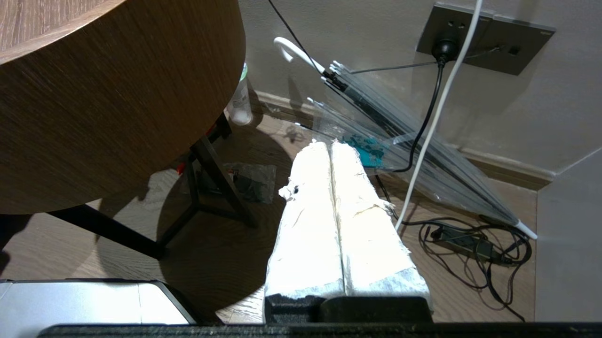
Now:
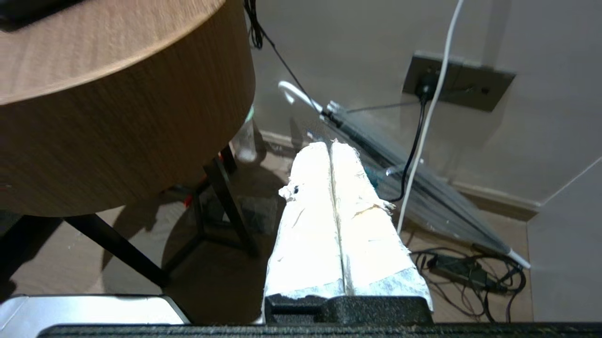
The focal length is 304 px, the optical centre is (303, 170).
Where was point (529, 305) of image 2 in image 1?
[532, 276]
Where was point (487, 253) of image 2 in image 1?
[494, 223]
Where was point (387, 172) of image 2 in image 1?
[395, 142]
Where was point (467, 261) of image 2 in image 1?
[473, 232]
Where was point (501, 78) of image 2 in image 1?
[538, 34]
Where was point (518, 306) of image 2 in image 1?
[521, 277]
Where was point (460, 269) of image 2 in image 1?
[466, 242]
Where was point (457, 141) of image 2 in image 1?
[474, 106]
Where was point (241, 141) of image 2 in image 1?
[235, 103]
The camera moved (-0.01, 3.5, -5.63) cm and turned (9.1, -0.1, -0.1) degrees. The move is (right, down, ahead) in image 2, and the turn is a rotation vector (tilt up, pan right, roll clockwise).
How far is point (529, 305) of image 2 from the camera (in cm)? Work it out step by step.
In image 1: (532, 276)
Lens distortion: small
Without the rotation = (532, 276) rotated by (-9.1, 0.1, 0.1) degrees = (549, 334)
Parallax in y = 334 - 305 = 29 px
Pixels from centre = 334 - 170 = 164 px
Depth = (focal length * move down - pixels from centre * move ahead) / parallax = (304 * 3.5 - 164 * (-5.63)) / 29 = (1064 - (-923.32)) / 29 = 1987.32 / 29 = 68.5 cm
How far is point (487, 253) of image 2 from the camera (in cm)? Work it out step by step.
In image 1: (494, 223)
Lens distortion: small
Without the rotation = (494, 223) rotated by (-9.1, 0.1, 0.1) degrees = (503, 275)
Parallax in y = 275 - 253 = 22 px
Pixels from centre = 275 - 170 = 105 px
Depth = (focal length * move down - pixels from centre * move ahead) / parallax = (304 * 3.5 - 105 * (-5.63)) / 22 = (1064 - (-591.15)) / 22 = 1655.15 / 22 = 75.2 cm
